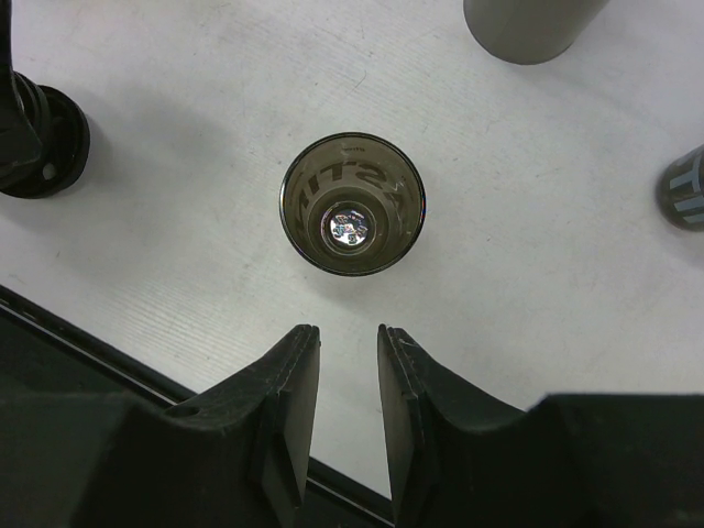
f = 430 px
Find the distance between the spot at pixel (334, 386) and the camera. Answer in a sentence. The camera is separated from the spot at pixel (334, 386) by 34.3 cm.
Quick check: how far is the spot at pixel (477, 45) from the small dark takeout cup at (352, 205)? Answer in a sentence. The Euclidean distance from the spot at pixel (477, 45) to the small dark takeout cup at (352, 205) measures 17.8 cm.
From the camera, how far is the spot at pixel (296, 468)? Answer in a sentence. The spot at pixel (296, 468) has a depth from the camera of 9.3 cm.
